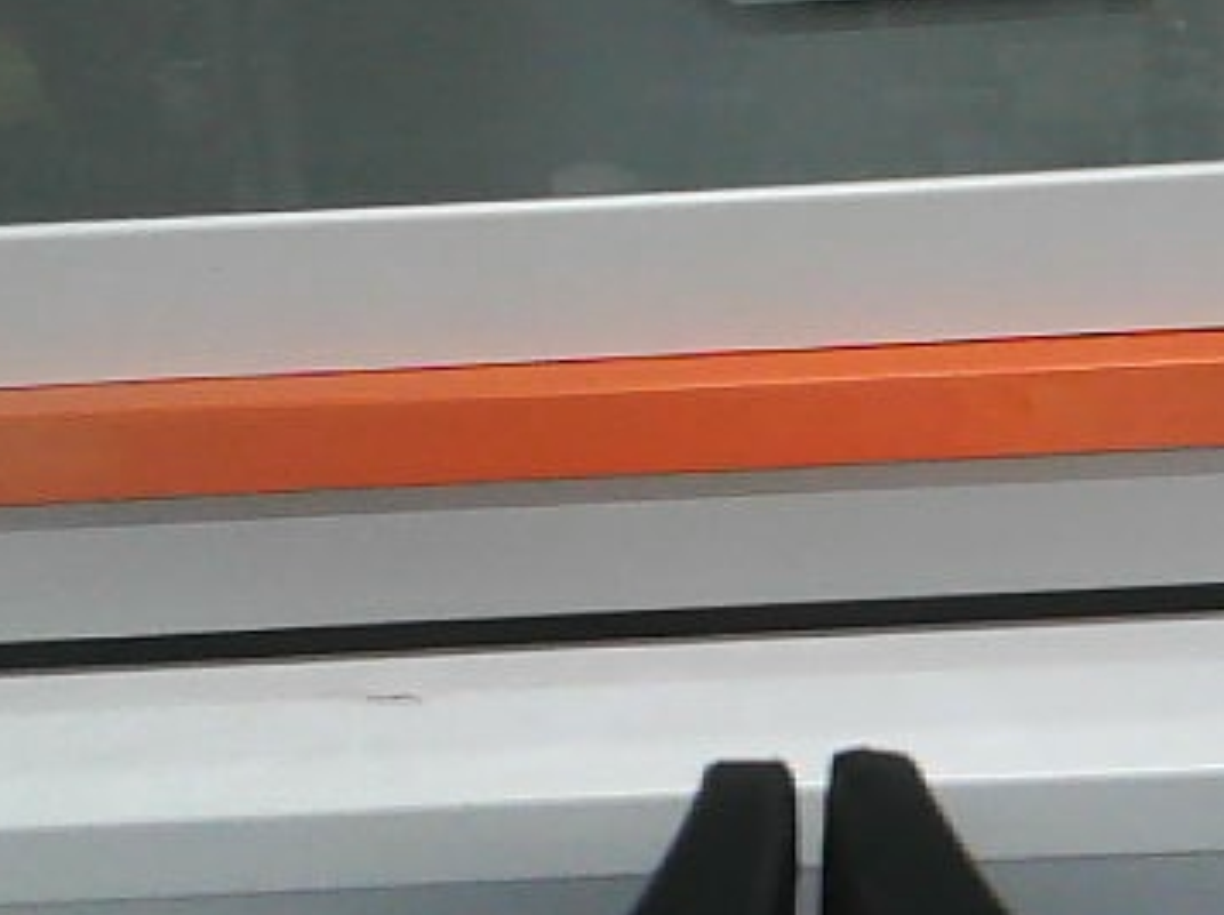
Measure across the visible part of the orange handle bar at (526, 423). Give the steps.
Physical span ≈ 2.9 cm
Opposite edges: (524, 364), (529, 481)
Span in the image = √((529 − 524)² + (481 − 364)²) = 117 px
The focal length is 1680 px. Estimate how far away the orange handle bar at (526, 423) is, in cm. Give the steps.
Distance = focal length × physical span ÷ span in the image = 1680 × 2.9 ÷ 117 = 41.6 cm
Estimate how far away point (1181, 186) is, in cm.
39.5
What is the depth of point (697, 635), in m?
0.433
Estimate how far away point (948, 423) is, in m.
0.391
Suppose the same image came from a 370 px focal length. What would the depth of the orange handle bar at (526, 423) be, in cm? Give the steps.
Distance = focal length × physical span ÷ span in the image = 370 × 2.9 ÷ 117 = 9.2 cm
